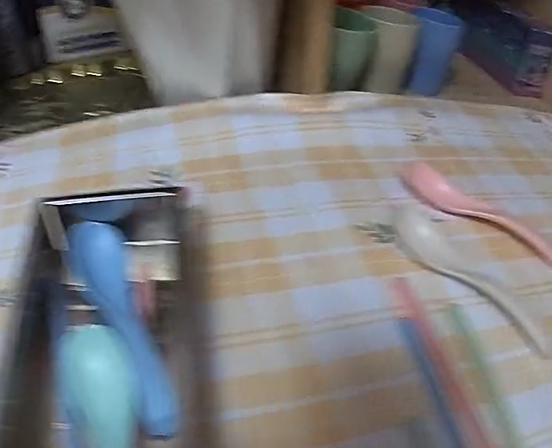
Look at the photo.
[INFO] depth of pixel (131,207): 30.5 centimetres
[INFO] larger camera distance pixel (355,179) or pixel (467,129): Pixel (467,129)
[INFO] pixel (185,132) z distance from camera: 42.4 centimetres
